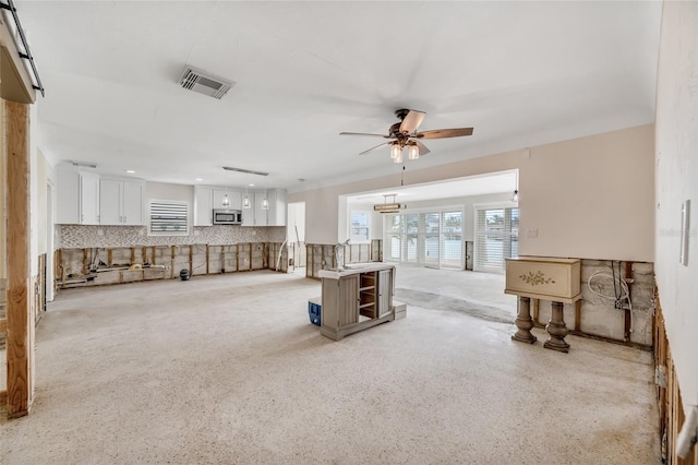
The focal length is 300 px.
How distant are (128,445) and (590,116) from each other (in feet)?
17.2

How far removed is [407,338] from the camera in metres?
3.74

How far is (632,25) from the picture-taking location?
1936mm

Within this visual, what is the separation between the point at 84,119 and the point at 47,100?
500 mm

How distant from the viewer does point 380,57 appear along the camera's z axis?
228 centimetres

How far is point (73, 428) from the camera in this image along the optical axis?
6.77 ft

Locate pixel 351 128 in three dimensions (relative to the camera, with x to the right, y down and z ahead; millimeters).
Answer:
(35, -1339, 3818)

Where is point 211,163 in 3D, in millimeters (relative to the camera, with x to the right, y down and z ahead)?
(-2705, -1358, 5824)

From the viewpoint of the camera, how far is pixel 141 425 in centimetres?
209

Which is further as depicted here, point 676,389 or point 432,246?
point 432,246

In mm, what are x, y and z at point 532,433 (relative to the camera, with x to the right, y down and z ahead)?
(1246, 1364, 2014)

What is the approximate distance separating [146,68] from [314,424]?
3061 millimetres

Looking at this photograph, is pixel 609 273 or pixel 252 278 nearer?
pixel 609 273

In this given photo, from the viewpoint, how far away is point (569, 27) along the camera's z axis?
197 cm

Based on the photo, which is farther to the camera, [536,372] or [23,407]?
[536,372]

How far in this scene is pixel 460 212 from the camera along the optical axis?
1006cm

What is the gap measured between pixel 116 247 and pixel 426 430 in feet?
28.1

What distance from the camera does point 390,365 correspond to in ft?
9.91

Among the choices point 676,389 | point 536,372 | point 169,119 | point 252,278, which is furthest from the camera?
point 252,278

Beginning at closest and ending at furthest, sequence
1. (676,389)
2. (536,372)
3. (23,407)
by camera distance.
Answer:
(676,389) < (23,407) < (536,372)

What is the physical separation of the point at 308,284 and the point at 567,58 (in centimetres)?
644

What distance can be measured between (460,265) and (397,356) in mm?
7523

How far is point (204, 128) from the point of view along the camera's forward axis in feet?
12.6
